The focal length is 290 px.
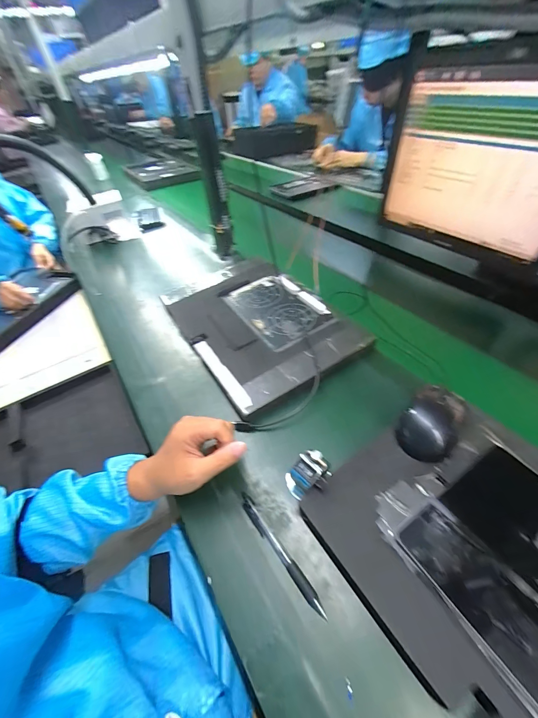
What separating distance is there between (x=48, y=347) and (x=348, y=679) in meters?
0.880

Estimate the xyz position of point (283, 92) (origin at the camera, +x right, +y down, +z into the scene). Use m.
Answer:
(0.083, -1.499, 1.632)

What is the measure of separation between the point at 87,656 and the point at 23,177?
110.53 inches

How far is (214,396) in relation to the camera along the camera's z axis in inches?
18.24

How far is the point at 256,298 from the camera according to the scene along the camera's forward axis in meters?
0.592

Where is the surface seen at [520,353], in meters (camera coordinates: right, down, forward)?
(0.509, -0.011, 0.587)

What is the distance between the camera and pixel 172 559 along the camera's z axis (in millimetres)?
460

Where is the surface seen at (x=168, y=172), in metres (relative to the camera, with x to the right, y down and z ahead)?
(-0.461, -0.855, 1.329)

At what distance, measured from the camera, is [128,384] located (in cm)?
49.5

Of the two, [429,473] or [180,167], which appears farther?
[180,167]

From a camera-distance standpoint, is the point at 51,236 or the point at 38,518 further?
the point at 51,236

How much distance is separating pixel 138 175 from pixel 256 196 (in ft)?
2.079

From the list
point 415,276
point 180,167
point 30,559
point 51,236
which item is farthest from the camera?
point 180,167

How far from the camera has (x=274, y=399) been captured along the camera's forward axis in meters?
0.424

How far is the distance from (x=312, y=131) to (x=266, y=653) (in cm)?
214.4

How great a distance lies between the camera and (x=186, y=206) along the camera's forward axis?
103.8cm

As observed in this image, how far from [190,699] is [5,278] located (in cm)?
106.5

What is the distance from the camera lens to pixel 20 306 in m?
0.823

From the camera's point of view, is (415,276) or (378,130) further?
(378,130)

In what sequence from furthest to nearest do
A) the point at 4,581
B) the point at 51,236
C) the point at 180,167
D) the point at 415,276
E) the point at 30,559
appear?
the point at 180,167 → the point at 51,236 → the point at 415,276 → the point at 30,559 → the point at 4,581

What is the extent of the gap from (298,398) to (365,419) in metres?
0.102

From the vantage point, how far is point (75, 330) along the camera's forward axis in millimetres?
788

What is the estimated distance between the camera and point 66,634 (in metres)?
0.297
